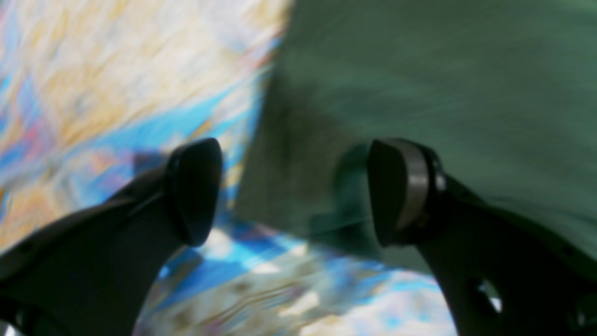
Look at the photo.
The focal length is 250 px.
Which has the larger depth value, the spot at pixel (263, 122) or the spot at pixel (564, 119)?
the spot at pixel (564, 119)
For the spot at pixel (325, 241) and the spot at pixel (537, 54), which is farther from the camera?
the spot at pixel (537, 54)
Quick one: depth of the spot at pixel (135, 140)?
12.2 cm
Depth reading at the spot at pixel (298, 12)?
13.4 cm
What distance is the spot at pixel (66, 136) from the camera at?
11.7 cm
